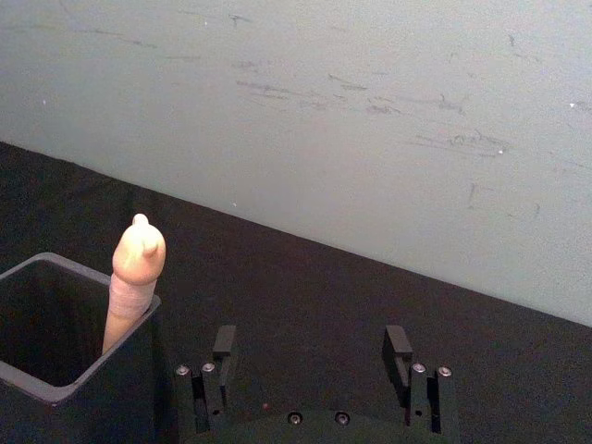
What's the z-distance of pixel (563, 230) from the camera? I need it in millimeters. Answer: 355 mm
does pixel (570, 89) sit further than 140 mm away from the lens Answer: Yes
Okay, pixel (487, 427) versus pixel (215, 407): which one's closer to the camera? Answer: Pixel (215, 407)
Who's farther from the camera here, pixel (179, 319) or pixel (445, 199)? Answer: Pixel (445, 199)
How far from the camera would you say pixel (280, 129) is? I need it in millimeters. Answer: 399 mm
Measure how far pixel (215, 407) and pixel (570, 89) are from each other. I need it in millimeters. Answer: 359 mm
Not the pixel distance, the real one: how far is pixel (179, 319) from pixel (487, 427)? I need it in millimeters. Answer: 254 mm
